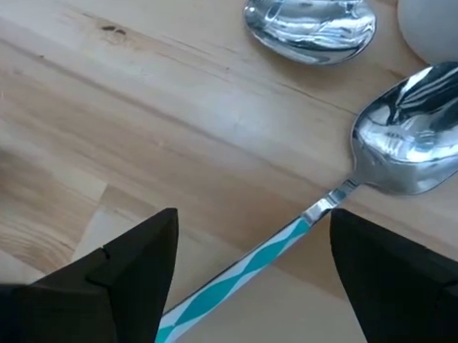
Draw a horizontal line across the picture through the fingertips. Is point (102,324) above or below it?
Point (102,324) appears below the fingertips in the picture.
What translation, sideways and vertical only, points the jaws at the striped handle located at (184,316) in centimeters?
You'd go 2.6 centimetres left and 3.3 centimetres down.
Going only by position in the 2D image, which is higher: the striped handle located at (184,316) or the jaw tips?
In the 2D image, the jaw tips appear higher than the striped handle located at (184,316).
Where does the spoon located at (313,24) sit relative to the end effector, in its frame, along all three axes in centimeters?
You'd move 2.0 centimetres right, 6.3 centimetres up and 2.9 centimetres forward.
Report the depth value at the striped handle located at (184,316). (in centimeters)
Roughly 11.2 centimetres from the viewpoint.
